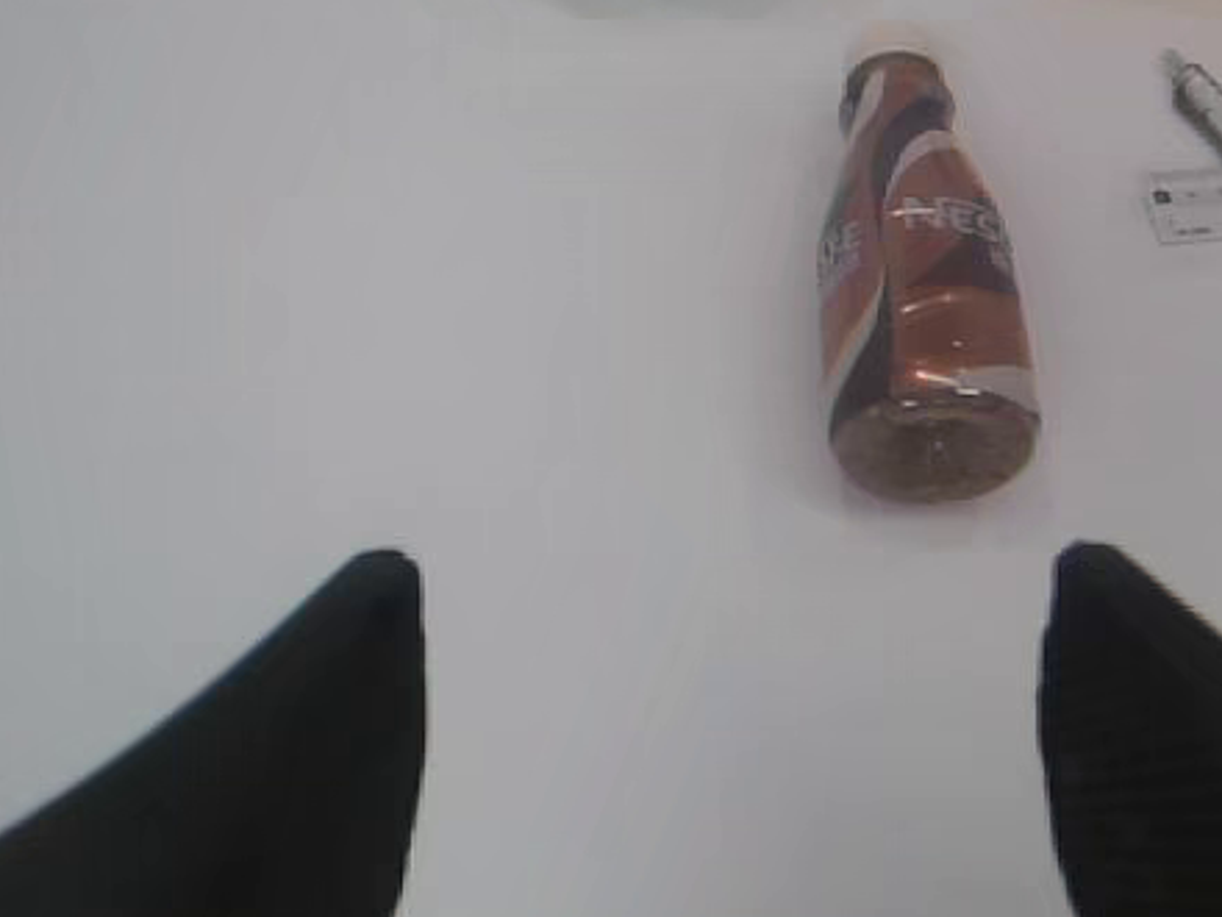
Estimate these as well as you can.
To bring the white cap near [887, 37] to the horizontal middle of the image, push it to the left.
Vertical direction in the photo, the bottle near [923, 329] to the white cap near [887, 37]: up.
